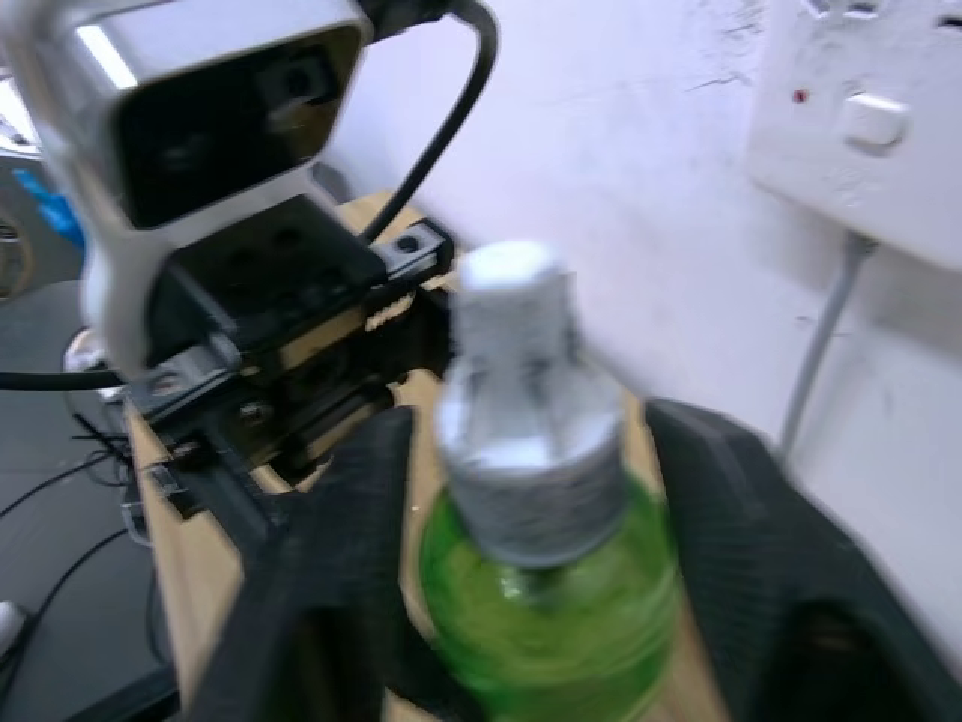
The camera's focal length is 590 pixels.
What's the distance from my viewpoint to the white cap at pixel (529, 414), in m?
0.087 m, roughly.
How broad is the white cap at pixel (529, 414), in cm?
It's about 2.9 cm across.
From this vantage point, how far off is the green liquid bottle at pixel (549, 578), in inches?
That's 3.8 in.
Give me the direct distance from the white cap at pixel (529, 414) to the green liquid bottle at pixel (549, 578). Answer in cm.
It's about 3.0 cm.
